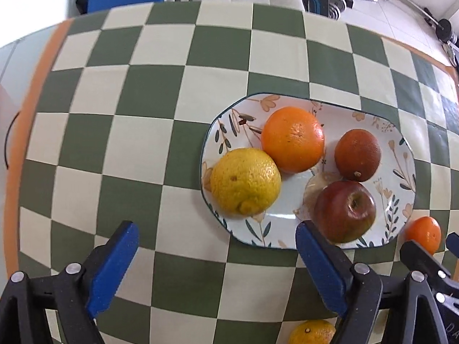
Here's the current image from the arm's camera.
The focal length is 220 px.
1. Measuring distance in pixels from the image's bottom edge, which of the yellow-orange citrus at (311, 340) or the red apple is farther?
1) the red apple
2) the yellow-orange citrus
1
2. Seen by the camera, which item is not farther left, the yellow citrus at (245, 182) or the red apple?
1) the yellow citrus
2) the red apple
2
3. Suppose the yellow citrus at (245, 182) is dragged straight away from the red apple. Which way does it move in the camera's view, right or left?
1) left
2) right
1
